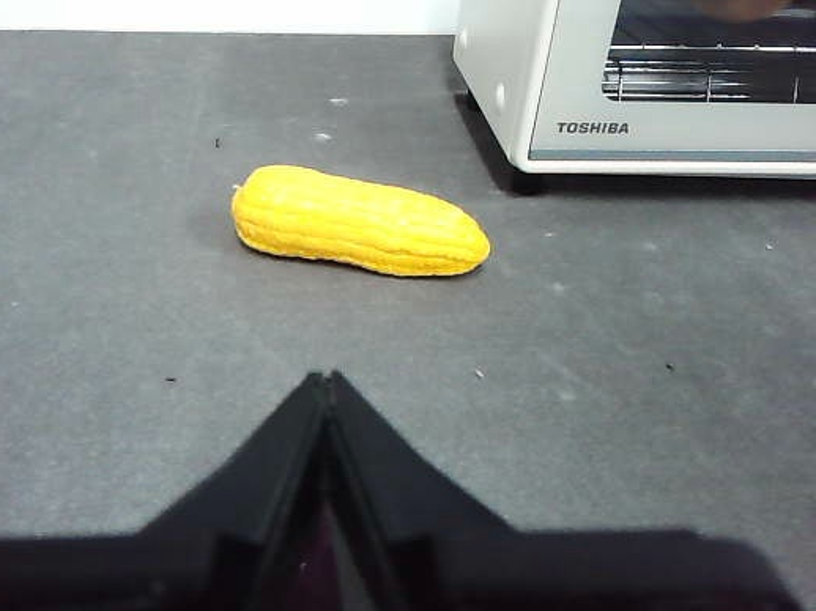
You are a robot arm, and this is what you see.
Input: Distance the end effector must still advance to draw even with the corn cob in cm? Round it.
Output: 23 centimeters.
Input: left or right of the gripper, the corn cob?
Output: Right.
